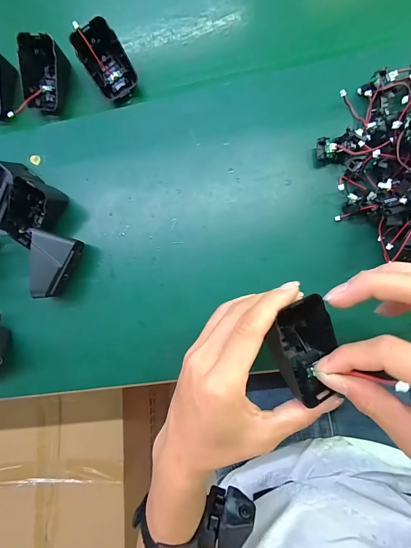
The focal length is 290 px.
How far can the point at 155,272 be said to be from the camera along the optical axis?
0.31 meters

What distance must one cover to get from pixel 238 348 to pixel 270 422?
2.31 inches

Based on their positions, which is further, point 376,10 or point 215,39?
point 376,10

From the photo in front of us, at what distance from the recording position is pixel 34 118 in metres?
0.34

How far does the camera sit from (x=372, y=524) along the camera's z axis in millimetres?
281

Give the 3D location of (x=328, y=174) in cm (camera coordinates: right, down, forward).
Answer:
(12.1, -9.8, 28.7)

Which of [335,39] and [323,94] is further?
[335,39]

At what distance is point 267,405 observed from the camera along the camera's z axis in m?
0.22

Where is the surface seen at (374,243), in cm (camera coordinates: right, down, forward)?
(15.9, -2.9, 27.5)

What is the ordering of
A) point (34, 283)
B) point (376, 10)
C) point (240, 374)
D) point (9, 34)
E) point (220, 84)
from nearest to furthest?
point (240, 374)
point (34, 283)
point (220, 84)
point (9, 34)
point (376, 10)

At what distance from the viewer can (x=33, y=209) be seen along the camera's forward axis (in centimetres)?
31.9

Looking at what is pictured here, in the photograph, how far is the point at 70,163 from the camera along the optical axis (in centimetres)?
32.5

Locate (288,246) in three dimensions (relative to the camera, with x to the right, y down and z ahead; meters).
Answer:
(0.083, -0.027, 0.290)

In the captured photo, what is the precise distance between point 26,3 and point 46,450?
0.97m

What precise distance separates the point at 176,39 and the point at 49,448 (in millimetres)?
797

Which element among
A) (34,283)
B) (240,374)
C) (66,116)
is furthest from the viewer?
(66,116)

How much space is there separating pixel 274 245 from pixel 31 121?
0.31 m

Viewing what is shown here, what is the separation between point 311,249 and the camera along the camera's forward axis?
287 mm

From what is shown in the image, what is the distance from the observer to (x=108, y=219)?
31.4cm

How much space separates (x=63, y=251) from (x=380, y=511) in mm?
400

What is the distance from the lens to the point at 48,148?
332 mm

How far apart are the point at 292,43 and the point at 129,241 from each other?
87.0 centimetres

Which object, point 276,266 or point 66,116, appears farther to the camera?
point 66,116
